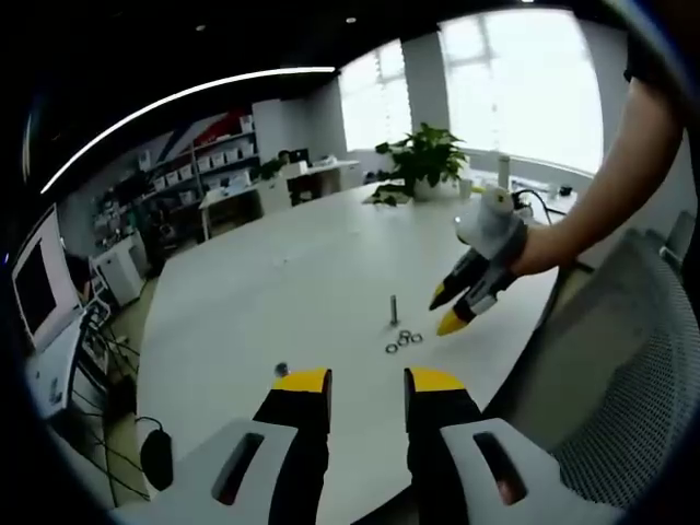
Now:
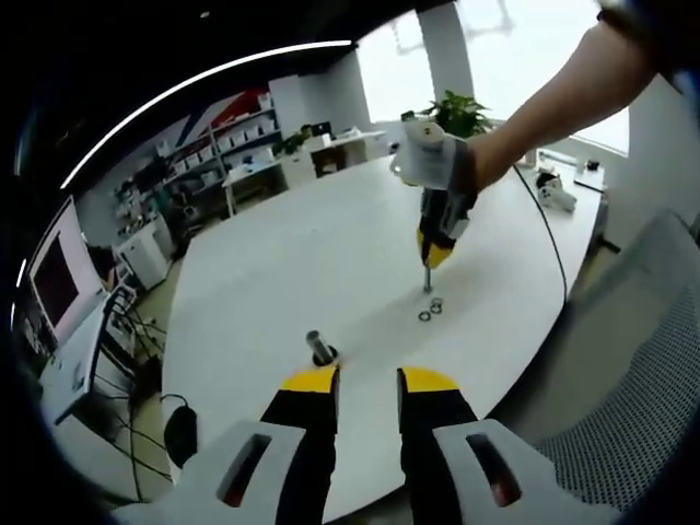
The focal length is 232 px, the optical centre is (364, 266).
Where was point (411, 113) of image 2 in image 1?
[386, 145]
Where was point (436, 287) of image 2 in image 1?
[403, 320]
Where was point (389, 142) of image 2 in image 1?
[364, 172]
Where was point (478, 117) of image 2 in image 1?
[452, 149]
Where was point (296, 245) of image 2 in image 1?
[269, 274]
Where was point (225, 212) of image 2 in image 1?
[201, 234]
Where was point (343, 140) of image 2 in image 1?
[320, 168]
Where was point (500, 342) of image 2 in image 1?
[469, 369]
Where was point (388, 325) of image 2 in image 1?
[359, 355]
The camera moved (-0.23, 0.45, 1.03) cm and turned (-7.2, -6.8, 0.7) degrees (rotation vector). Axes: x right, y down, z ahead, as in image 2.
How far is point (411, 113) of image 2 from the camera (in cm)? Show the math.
In image 1: (386, 145)
Lens distortion: too large to triangulate
Estimated depth ≈ 80.8 cm
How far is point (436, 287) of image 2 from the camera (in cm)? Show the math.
In image 1: (403, 320)
Lens distortion: small
Without the rotation = (403, 320) rotated by (7.2, 6.8, -0.7) degrees = (431, 290)
Disparity in x = 431 − 436 = -5 px, too small to triangulate
Estimated depth ≈ 37.7 cm
